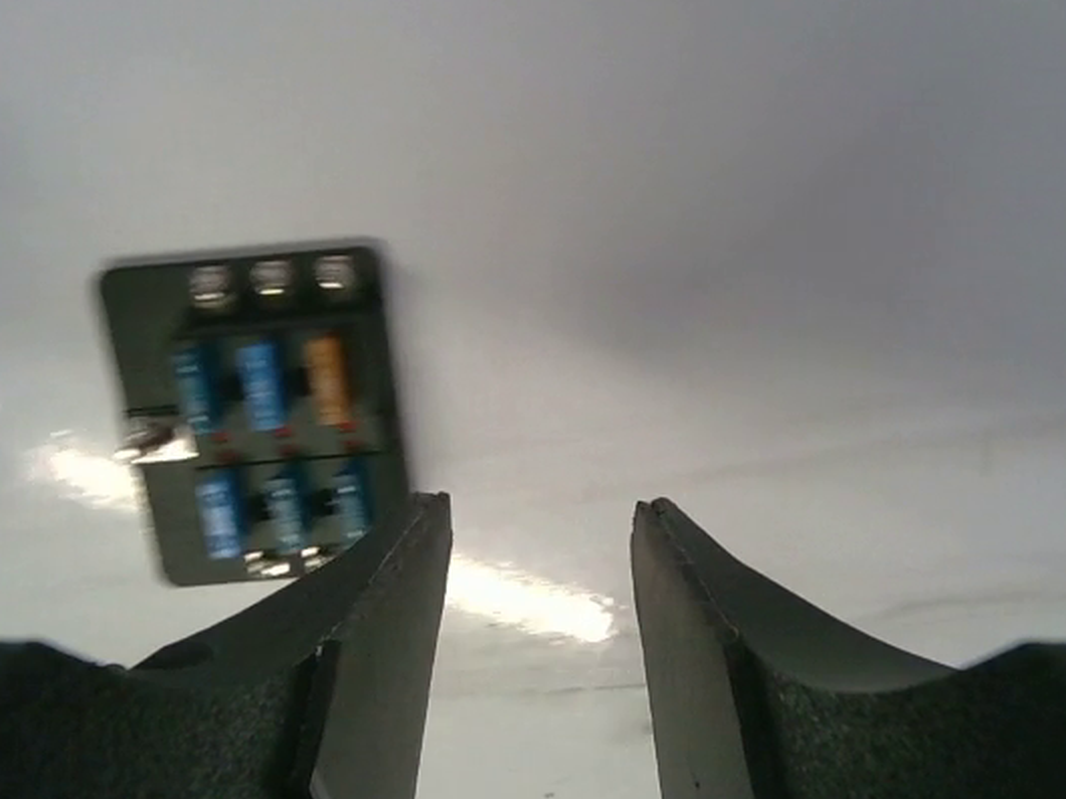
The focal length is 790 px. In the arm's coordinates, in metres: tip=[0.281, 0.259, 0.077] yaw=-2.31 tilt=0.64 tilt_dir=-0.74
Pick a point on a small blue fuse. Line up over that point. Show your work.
Small blue fuse: pixel (282, 492)
Going straight down, the gripper lands at: (534, 428)
Error right in the image ≈ -0.069 m
Error up in the image ≈ -0.017 m
Image right, in the arm's axes = (cos(yaw), sin(yaw)) = (cos(-2.31), sin(-2.31)) = (-0.674, -0.739)
Image up, in the arm's axes = (-sin(yaw), cos(yaw)) = (0.739, -0.674)
Move = error right · image right + error up · image up = -0.069 · (-0.674, -0.739) + (-0.017) · (0.739, -0.674) = (0.034, 0.062) m
New position = tip + move = (0.281, 0.259) + (0.034, 0.062) = (0.315, 0.321) m
Distance to move = √(0.034² + 0.062²) = 0.071 m
Already lined up (within 0.02 m)? 0.071 ≥ 0.02, so no
